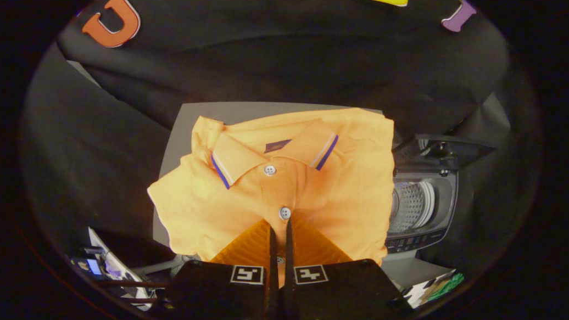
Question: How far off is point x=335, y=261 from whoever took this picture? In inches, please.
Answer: Looks like 3.3 inches.

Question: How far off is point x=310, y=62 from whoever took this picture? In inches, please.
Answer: Looks like 23.7 inches.

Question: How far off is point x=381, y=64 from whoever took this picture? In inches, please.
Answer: Looks like 22.4 inches.

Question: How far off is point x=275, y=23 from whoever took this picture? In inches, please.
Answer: Looks like 14.7 inches.

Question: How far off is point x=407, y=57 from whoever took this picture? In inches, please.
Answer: Looks like 18.5 inches.

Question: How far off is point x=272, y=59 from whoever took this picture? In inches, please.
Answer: Looks like 22.7 inches.

